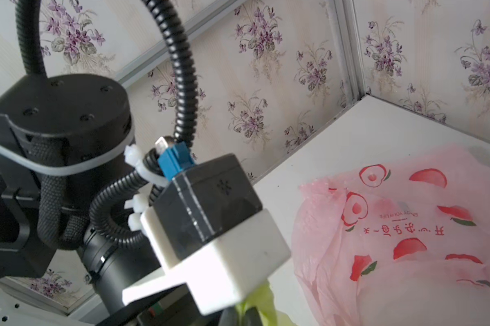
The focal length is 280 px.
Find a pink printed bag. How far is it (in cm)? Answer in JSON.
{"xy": [423, 253], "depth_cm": 46.2}
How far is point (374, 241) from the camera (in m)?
0.51
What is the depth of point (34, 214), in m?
0.18
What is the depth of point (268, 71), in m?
0.69
